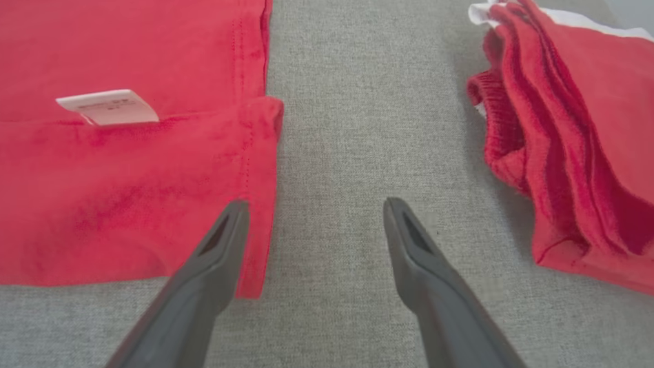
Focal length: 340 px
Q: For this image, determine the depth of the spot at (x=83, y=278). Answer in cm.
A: 13.3
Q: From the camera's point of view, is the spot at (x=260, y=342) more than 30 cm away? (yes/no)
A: no
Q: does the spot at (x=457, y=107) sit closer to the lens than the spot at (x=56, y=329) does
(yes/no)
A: no
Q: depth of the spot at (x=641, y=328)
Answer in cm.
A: 15.4
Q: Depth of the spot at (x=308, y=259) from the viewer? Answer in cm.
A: 14.8
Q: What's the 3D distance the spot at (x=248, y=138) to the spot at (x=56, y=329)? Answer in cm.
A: 10.9
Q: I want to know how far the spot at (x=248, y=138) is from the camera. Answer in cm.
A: 15.7
